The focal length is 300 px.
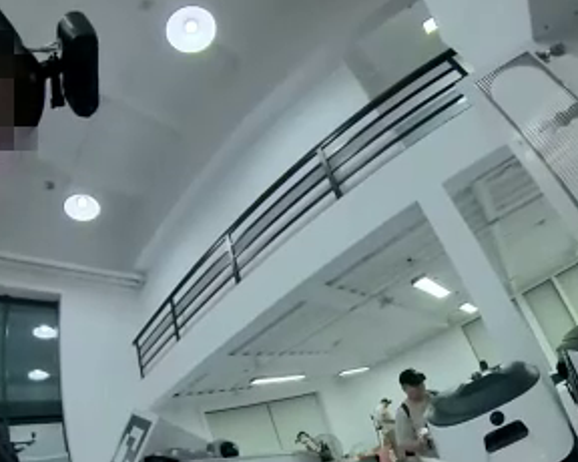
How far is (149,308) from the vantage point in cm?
547.6

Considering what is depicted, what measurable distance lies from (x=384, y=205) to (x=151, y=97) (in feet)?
12.147

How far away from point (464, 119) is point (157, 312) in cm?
508.6

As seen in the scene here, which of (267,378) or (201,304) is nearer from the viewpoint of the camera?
(201,304)

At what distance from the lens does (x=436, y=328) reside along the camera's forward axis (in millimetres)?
5393

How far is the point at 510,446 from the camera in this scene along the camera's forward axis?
2.265 ft

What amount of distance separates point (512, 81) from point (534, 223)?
11.405 feet

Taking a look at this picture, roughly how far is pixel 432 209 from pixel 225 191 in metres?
3.292

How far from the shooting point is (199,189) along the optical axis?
5.112m

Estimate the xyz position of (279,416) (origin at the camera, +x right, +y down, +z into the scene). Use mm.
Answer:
(-399, 3960, 5904)

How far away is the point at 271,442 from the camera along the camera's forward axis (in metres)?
5.764

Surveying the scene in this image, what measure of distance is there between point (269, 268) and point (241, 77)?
2.773 meters

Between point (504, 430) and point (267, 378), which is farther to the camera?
point (267, 378)

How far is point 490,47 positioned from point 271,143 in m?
3.039

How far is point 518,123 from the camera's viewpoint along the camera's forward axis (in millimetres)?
701

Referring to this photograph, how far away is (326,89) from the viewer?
13.060 feet

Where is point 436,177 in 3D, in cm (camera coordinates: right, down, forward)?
(104.4, -43.2, 206.6)

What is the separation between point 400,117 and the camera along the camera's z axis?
8.970ft

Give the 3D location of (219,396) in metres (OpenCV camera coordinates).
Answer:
(-1.464, 3.012, 5.317)

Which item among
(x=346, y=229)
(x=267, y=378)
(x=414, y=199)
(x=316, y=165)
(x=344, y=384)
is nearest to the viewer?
(x=414, y=199)

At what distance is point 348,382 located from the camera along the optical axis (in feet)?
20.104

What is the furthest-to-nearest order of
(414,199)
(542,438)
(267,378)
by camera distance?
(267,378) > (414,199) > (542,438)

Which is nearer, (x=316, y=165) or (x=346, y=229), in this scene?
(x=346, y=229)
